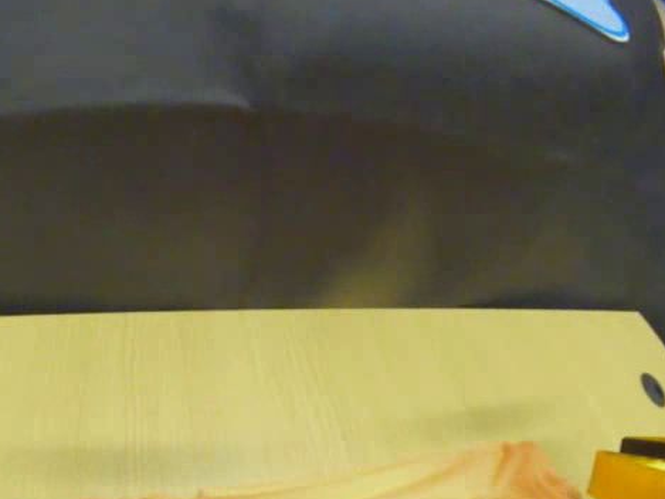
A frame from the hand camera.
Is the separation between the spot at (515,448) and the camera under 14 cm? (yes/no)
no

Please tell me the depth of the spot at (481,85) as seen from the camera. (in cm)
about 35.6 cm

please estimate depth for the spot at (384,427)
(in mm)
about 326 mm

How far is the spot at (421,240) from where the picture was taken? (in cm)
about 42.9 cm

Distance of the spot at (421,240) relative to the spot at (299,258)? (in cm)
about 12.2 cm

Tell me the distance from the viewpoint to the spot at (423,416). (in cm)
about 34.8 cm

